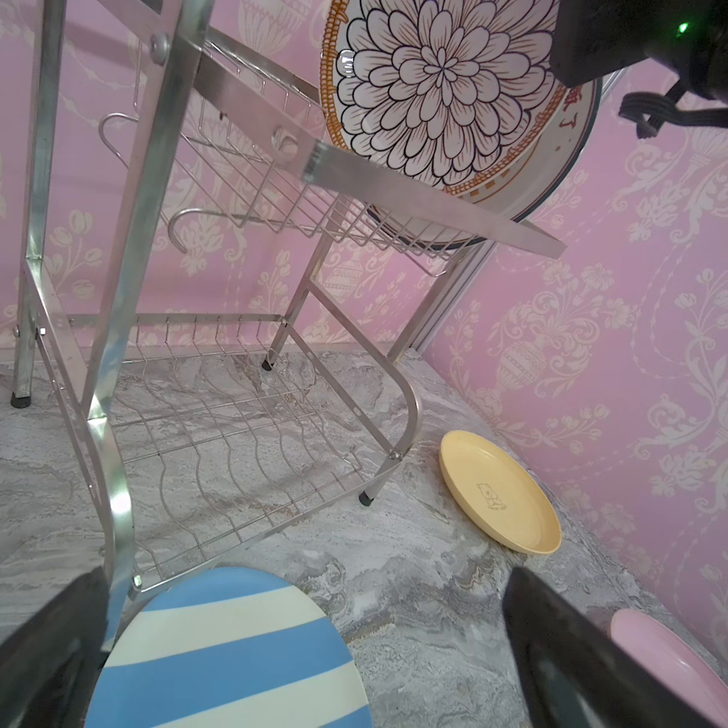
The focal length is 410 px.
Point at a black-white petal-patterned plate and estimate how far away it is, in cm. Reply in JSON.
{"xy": [441, 89], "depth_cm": 34.6}
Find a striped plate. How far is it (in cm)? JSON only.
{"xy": [231, 653], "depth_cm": 31.2}
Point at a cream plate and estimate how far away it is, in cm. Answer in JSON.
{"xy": [502, 498], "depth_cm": 62.9}
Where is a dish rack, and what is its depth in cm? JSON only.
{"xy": [231, 448], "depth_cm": 46.7}
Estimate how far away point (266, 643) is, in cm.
32.7
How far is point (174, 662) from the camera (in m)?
0.291
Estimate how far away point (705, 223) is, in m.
0.619
